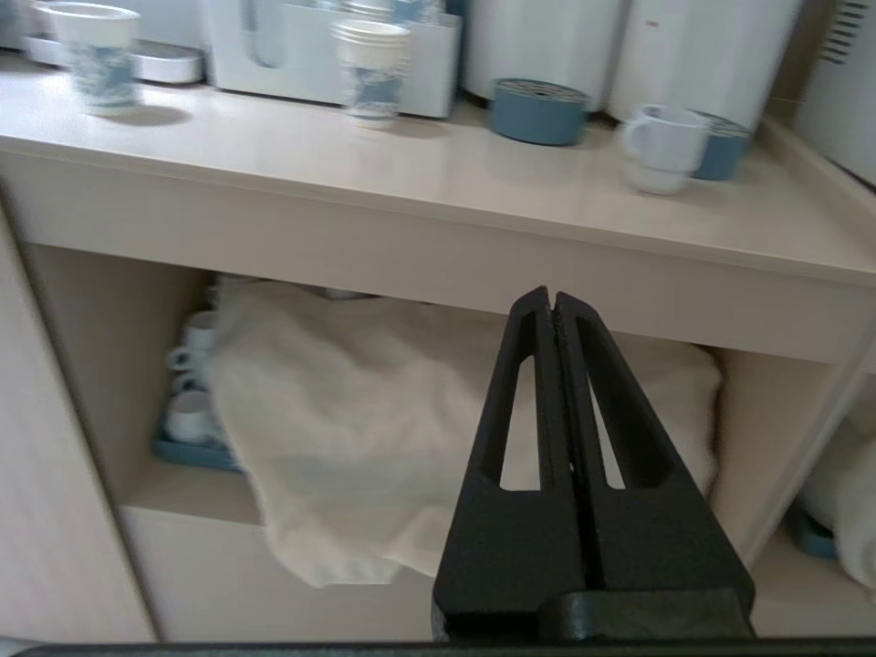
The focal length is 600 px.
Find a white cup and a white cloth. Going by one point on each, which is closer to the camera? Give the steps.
White cup: at (664, 133), depth: about 56.6 cm
White cloth: at (348, 377), depth: about 79.9 cm
Depths: 56.6 < 79.9
Answer: white cup
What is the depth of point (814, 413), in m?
0.619
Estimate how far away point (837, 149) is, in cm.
77.8
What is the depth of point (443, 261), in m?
0.543
